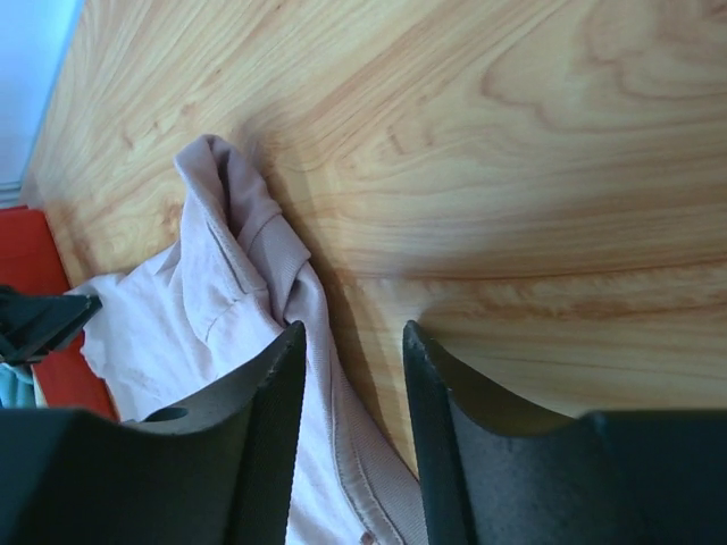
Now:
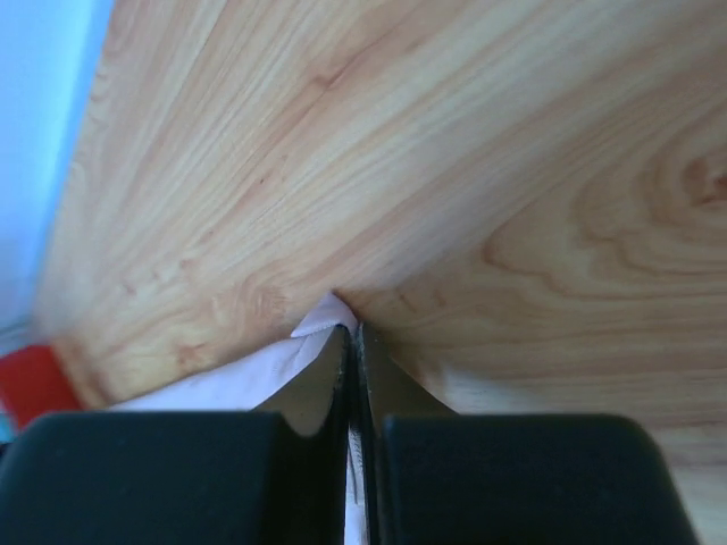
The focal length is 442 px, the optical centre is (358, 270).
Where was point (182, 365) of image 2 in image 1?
[167, 225]
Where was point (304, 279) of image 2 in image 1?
[302, 121]
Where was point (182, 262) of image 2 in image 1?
[184, 108]
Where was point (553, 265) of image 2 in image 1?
[548, 93]
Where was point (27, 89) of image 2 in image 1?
out of view
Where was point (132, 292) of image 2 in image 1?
[130, 145]
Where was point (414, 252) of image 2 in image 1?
[414, 85]
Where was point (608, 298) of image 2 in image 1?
[594, 130]
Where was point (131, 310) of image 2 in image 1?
[127, 166]
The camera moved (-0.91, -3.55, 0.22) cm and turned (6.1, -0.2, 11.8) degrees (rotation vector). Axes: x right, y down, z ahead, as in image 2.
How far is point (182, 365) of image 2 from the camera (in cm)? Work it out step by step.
Match in image 1: (167, 225)
Lens distortion: small
Without the rotation = (167, 225) rotated by (-6.1, 0.2, -11.8) degrees = (169, 312)
Shift in y = 312 - 365 = -53 px
Pixels from centre = 312 - 270 = 42 px
Depth = (focal length * move down - pixels from centre * move ahead) / shift = (442 * (-3.55) - 42 * 0.22) / (-53) = (-1569.1 - 9.24) / (-53) = -1578.34 / (-53) = 29.8 cm
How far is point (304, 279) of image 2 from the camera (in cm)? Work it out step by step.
Match in image 1: (302, 121)
Lens distortion: small
Without the rotation = (302, 121) rotated by (-6.1, 0.2, -11.8) degrees = (281, 185)
Shift in y = 185 - 279 = -94 px
Pixels from centre = 185 - 270 = -85 px
Depth = (focal length * move down - pixels from centre * move ahead) / shift = (442 * (-3.55) - (-85) * 0.22) / (-94) = (-1569.1 - (-18.7)) / (-94) = -1550.4 / (-94) = 16.5 cm
